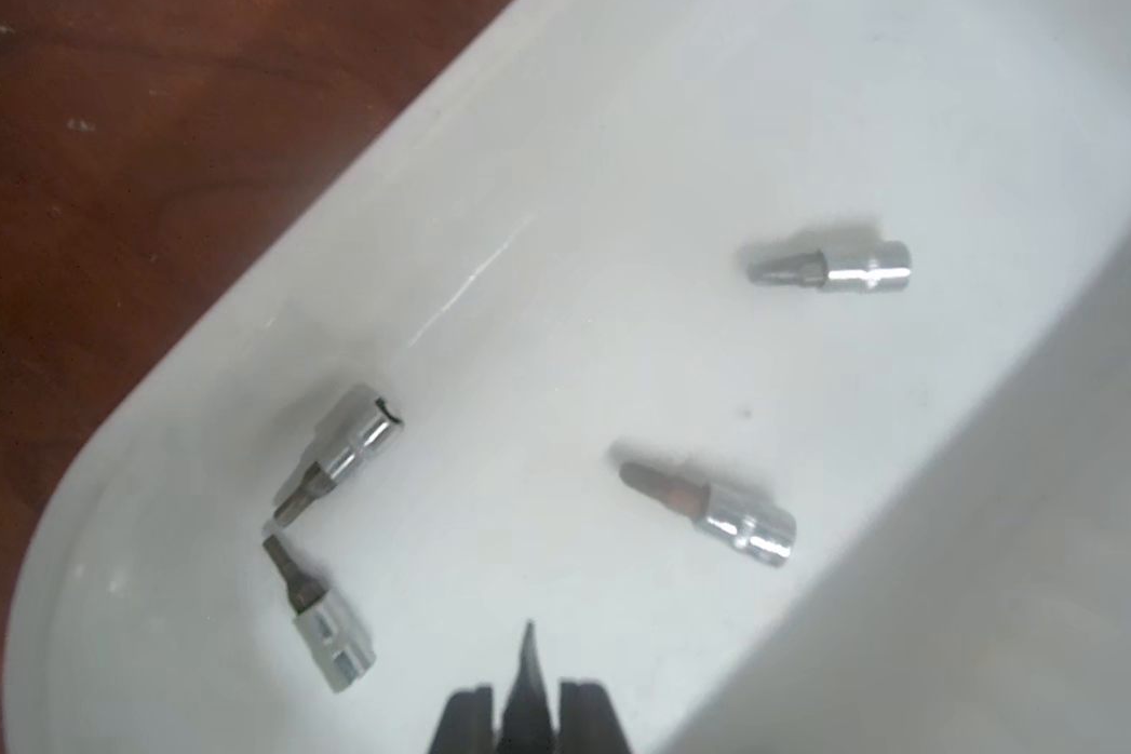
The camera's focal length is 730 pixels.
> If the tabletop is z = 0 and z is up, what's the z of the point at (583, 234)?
About 0.0 centimeters.
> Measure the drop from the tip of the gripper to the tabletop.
About 7.2 centimeters.
